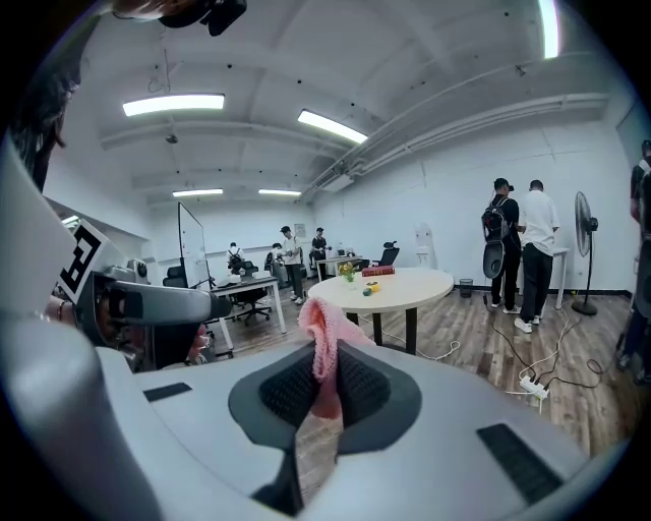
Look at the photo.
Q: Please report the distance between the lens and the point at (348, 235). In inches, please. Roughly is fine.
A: 190 in
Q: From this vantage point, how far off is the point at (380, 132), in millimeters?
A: 2654 mm
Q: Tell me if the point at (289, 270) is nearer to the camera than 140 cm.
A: nope
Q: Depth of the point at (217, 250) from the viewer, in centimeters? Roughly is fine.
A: 407 cm
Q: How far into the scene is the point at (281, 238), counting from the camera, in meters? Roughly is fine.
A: 5.30 m
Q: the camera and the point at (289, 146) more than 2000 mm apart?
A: yep
